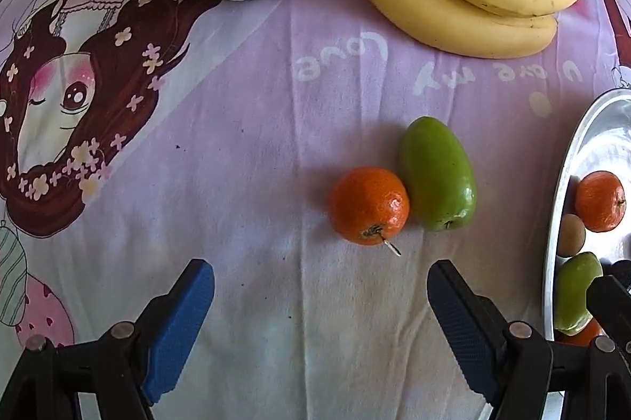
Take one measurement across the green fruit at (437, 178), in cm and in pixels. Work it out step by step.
Physical size ≈ 5.6 cm
Edges: (419, 118), (452, 228)
Size in pixels = sqrt((452 - 419)^2 + (228 - 118)^2) = 115 px
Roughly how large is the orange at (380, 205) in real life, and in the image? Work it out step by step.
Physical size ≈ 3.7 cm
Edges: (328, 205), (409, 205)
Size in pixels = 409 - 328 = 81 px
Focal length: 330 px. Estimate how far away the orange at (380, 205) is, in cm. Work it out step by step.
Depth = focal length * physical size / size in pixels = 330 * 3.7 / 81 = 15.1 cm
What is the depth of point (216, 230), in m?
0.160
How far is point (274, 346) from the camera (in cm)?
15.3
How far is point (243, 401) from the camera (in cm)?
14.7
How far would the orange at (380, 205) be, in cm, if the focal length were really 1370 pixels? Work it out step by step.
Depth = focal length * physical size / size in pixels = 1370 * 3.7 / 81 = 62.6 cm
